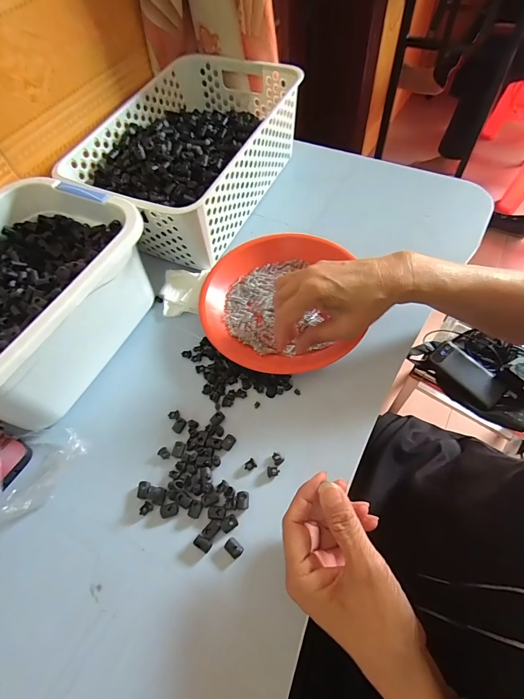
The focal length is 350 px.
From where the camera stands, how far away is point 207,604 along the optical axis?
0.279 metres

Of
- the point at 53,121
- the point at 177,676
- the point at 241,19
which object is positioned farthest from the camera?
the point at 241,19

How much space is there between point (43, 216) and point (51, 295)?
15.4 centimetres

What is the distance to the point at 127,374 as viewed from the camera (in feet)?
1.271

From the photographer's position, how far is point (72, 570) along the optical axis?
29.4 cm

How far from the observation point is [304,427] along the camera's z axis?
34.8 cm

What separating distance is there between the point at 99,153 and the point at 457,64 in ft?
4.330

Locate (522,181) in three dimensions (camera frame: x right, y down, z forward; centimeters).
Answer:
(92.1, -59.5, 123.6)

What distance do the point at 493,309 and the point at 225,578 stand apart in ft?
1.121

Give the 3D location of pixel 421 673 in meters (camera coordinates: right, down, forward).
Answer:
(0.093, 0.189, 0.204)

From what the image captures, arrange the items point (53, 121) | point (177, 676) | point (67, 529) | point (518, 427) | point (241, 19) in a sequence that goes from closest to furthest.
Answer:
1. point (177, 676)
2. point (67, 529)
3. point (53, 121)
4. point (241, 19)
5. point (518, 427)

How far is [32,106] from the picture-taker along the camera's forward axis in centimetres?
38.7

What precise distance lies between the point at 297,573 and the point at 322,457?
4.34 inches

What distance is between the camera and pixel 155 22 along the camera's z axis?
1.484 feet

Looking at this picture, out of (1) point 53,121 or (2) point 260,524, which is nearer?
(2) point 260,524

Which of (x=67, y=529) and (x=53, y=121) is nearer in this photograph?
(x=67, y=529)

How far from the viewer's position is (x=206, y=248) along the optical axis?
1.389 ft

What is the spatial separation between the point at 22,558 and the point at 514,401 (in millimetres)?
823

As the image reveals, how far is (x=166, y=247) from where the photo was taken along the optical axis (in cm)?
43.6

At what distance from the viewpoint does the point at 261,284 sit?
1.435ft

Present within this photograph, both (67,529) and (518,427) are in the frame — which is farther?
(518,427)

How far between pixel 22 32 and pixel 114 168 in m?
0.139

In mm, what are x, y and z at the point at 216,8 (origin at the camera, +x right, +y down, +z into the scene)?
(-61, -457, 468)
